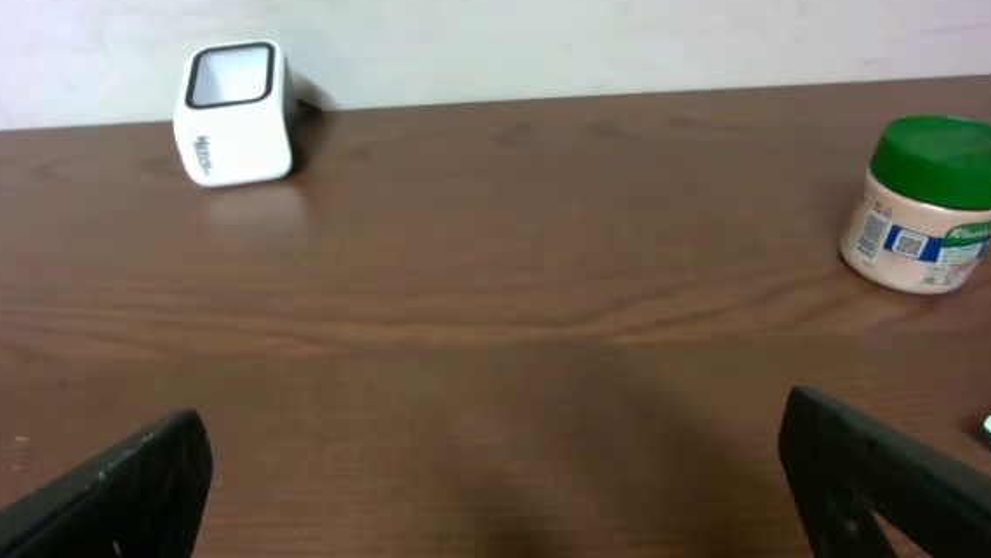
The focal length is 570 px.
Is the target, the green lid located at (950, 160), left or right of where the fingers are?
right
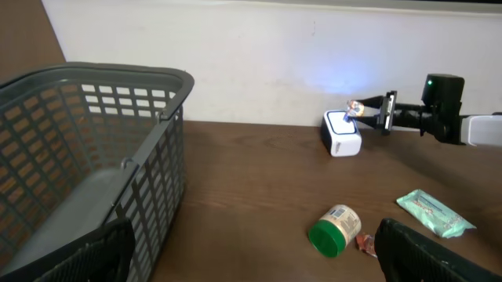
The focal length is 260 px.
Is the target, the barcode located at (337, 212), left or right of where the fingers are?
right
